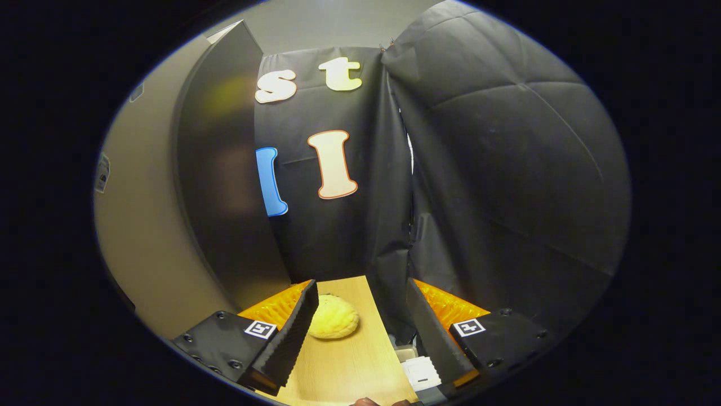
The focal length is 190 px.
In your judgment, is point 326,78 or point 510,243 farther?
point 326,78

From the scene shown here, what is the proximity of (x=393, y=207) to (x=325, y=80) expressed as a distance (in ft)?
2.442

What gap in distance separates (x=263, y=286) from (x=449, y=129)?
70.3 cm

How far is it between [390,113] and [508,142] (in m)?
0.572

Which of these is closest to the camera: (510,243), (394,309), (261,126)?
(510,243)

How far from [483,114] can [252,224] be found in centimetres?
64.1

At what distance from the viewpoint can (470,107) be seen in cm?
33.8

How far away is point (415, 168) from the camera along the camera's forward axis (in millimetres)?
712

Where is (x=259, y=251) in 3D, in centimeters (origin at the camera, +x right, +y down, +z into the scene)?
(-25.5, 12.6, 38.8)

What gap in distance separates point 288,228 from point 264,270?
1.013 ft

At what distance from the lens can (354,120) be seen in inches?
27.78

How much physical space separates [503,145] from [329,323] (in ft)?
2.155

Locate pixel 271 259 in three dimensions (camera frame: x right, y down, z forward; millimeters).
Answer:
(-257, 169, 454)

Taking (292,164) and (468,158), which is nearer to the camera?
(468,158)

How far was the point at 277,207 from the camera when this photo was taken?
63.1cm

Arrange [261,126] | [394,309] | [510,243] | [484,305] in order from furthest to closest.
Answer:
1. [394,309]
2. [261,126]
3. [484,305]
4. [510,243]

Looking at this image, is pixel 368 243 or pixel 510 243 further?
pixel 368 243

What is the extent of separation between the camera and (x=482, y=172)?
0.388 m

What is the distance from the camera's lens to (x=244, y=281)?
27.8cm

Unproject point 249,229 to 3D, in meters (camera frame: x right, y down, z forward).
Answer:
(-0.261, 0.060, 0.363)

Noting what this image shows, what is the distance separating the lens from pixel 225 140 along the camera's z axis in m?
0.268

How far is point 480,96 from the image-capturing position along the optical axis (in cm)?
28.5

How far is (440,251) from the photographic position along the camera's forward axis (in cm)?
66.1
